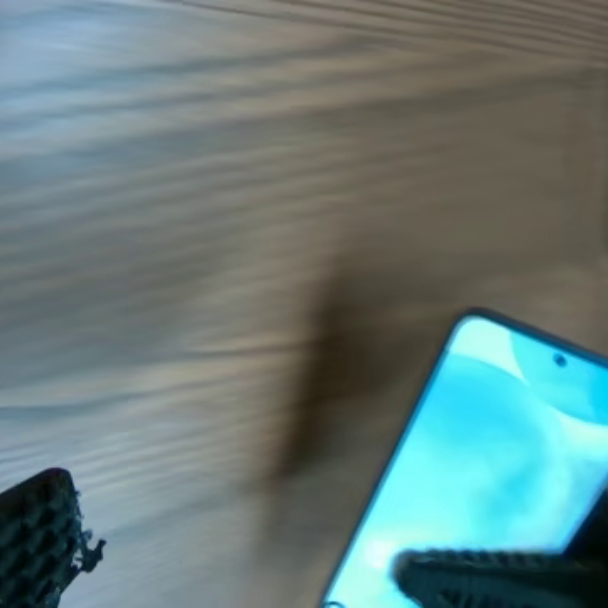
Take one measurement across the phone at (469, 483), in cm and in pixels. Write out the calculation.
Physical span ≈ 7.1 cm
Edge pixels: (397, 449), (574, 534)
Span in pixels = √((574 − 397)² + (534 − 449)²) = 196 px
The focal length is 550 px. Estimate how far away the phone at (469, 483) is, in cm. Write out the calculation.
Depth = focal length × physical span ÷ span in pixels = 550 × 7.1 ÷ 196 = 19.9 cm
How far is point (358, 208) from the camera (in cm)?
24.3
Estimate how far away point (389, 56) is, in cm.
22.7
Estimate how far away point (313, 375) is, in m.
0.258
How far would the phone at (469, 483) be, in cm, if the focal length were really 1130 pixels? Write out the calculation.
Depth = focal length × physical span ÷ span in pixels = 1130 × 7.1 ÷ 196 = 40.9 cm
